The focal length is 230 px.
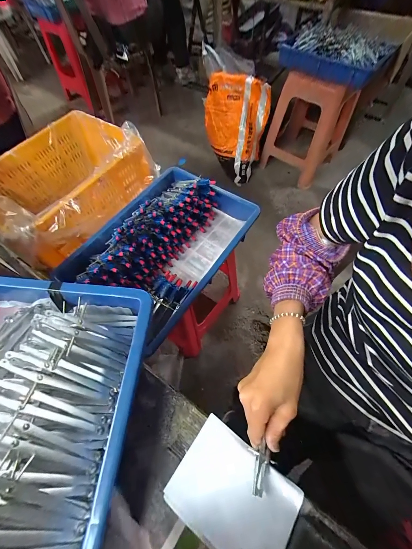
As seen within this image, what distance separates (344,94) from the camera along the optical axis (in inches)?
37.37

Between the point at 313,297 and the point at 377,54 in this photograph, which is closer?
the point at 313,297

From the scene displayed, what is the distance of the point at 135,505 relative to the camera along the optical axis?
265 mm

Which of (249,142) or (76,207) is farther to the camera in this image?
(249,142)

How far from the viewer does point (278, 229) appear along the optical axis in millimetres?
397

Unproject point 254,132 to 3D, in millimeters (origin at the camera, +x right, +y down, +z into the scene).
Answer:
(250, -737, 1189)

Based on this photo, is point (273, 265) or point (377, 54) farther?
point (377, 54)

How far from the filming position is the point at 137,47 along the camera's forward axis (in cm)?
108.5

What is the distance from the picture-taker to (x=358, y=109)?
46.57 inches

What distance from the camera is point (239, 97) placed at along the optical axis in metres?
1.12

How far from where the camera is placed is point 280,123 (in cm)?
119.3

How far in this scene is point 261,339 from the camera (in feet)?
3.20

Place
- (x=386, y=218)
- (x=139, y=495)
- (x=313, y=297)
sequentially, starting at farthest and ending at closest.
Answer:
1. (x=313, y=297)
2. (x=139, y=495)
3. (x=386, y=218)

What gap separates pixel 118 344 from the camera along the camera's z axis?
0.29m

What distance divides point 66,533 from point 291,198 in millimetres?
1374

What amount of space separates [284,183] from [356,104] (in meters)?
0.48

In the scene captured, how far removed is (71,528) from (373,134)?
2.14m

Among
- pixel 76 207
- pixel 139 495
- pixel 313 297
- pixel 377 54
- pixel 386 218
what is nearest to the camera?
pixel 386 218

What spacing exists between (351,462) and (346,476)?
21mm

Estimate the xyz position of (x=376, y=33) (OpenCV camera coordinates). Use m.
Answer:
(0.696, -0.987, 0.936)

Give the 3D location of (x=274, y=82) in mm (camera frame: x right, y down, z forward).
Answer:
(403, -1133, 1351)

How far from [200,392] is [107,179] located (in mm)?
792

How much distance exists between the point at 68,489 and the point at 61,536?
0.03m
